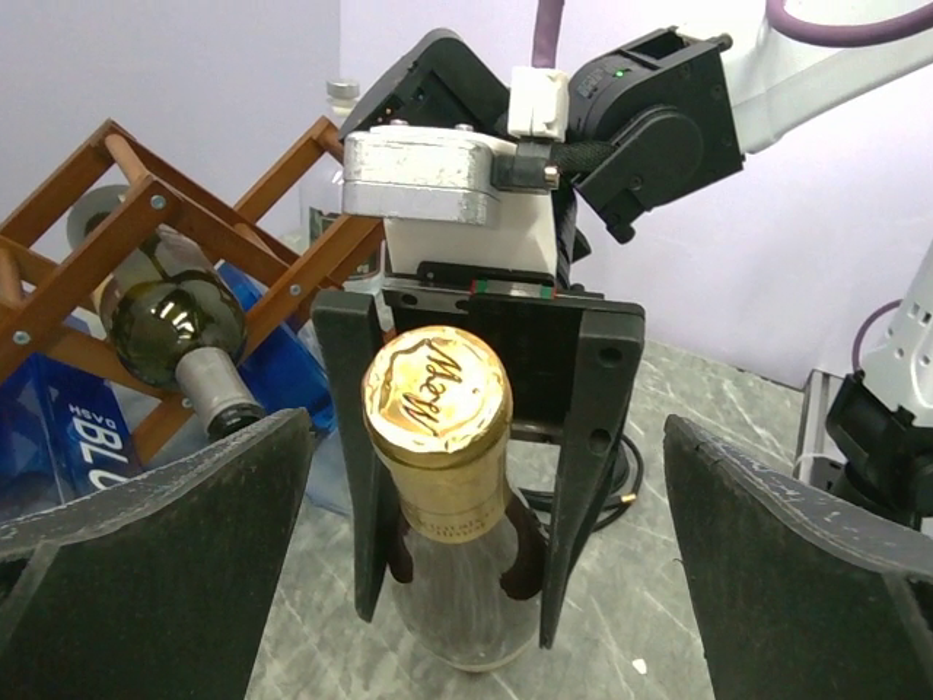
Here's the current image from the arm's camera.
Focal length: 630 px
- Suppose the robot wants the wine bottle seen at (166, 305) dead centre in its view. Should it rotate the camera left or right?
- left
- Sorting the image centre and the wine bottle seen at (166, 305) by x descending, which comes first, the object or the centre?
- the centre
